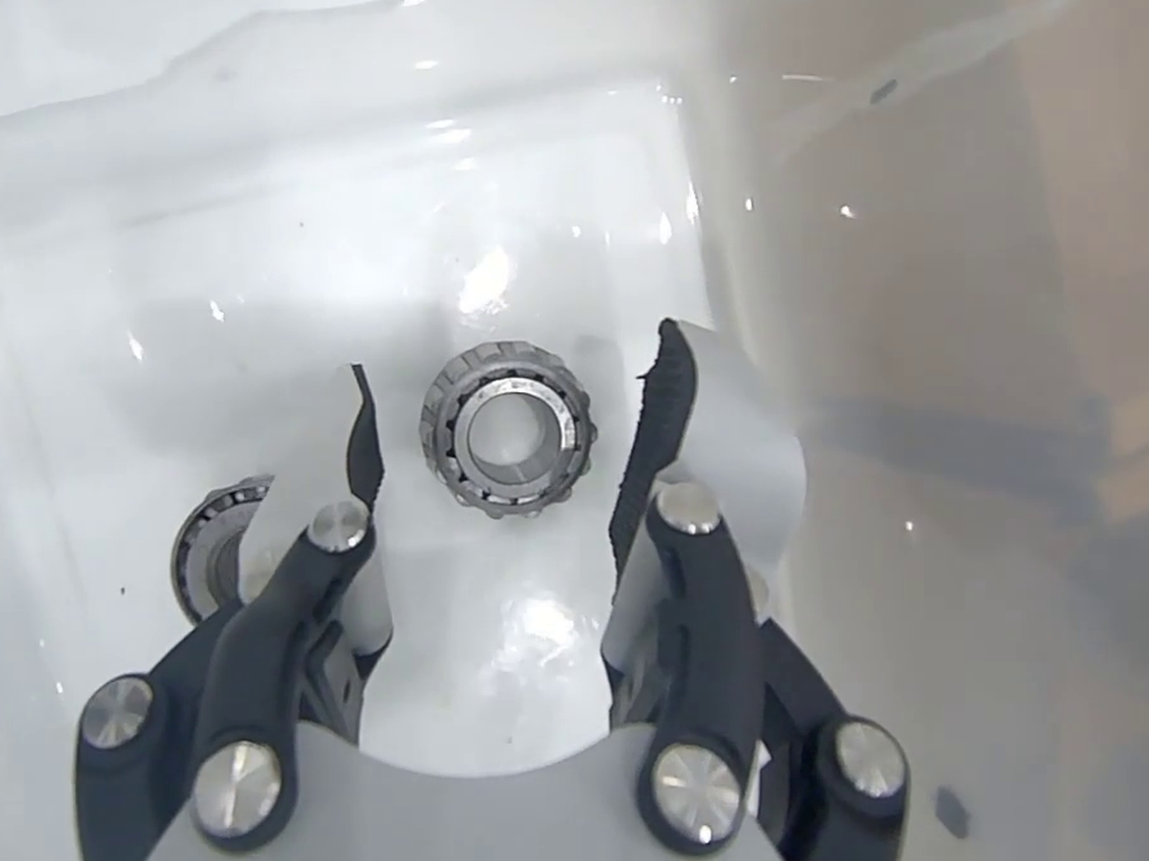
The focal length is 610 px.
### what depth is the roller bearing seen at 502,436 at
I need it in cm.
The range from the camera to the roller bearing seen at 502,436 is 13.4 centimeters.

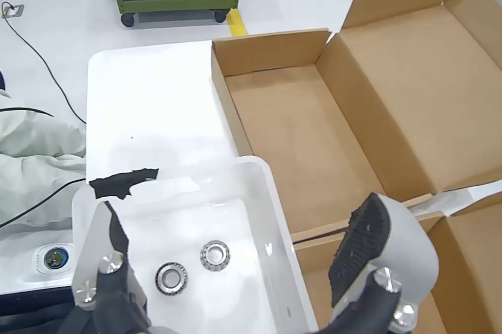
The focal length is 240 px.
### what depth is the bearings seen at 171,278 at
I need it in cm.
The range from the camera to the bearings seen at 171,278 is 28.2 centimeters.

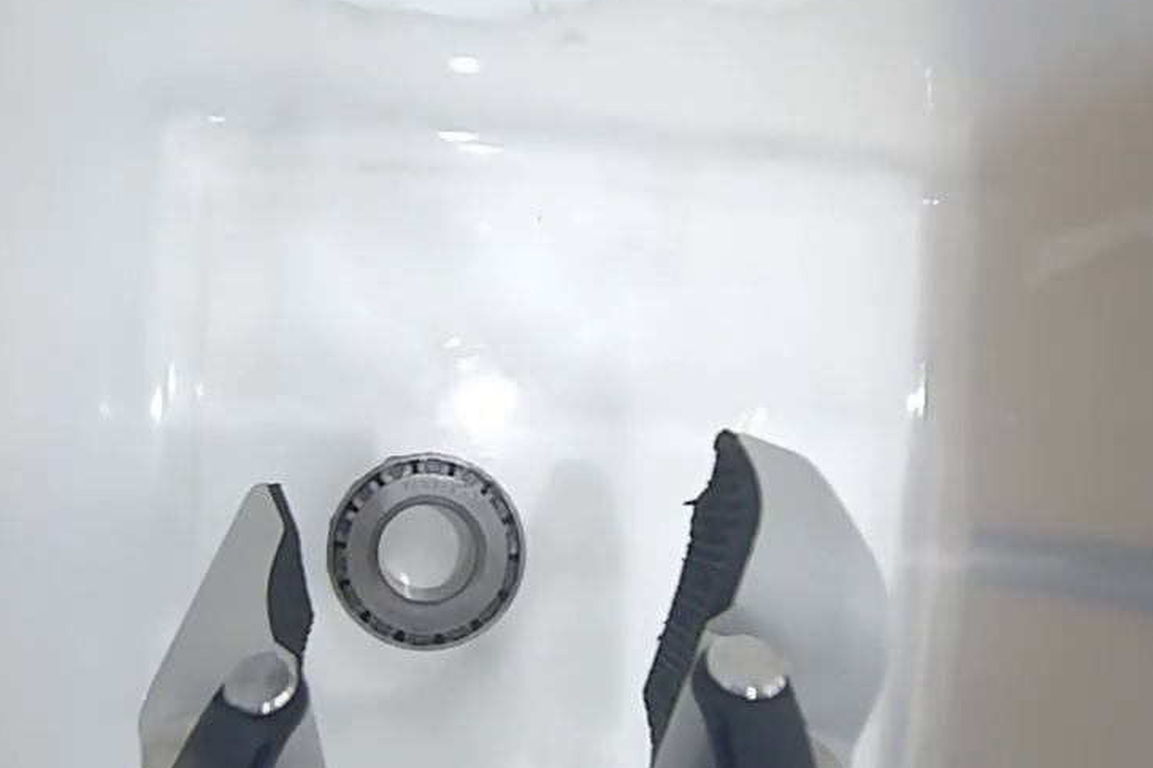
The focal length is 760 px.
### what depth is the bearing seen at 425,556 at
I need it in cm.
The range from the camera to the bearing seen at 425,556 is 15.4 centimeters.

